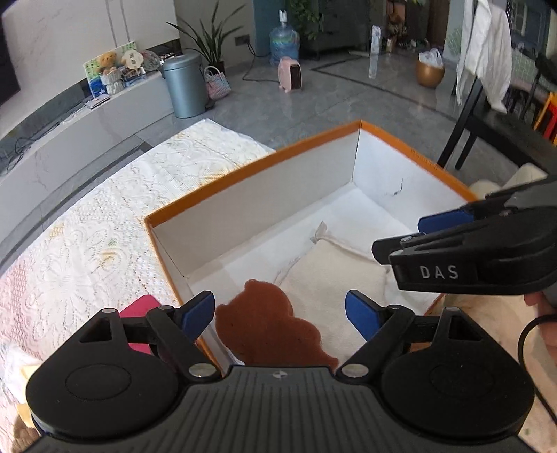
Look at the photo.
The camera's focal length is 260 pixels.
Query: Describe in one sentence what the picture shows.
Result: A black gripper is positioned over an open container with white inner walls holding a brown item and a pale, flat item, with a grey floor and plants in the background.
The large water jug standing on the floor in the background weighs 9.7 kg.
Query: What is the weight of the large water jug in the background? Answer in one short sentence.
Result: The large water jug weighs 9.7 kg.
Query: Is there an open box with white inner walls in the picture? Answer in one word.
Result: Yes
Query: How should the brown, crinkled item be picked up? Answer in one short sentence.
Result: Grip it gently around its middle so it isn't crushed.
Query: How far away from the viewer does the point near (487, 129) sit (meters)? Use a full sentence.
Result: The camera sees the point near (487, 129) at a depth of 0.58m.
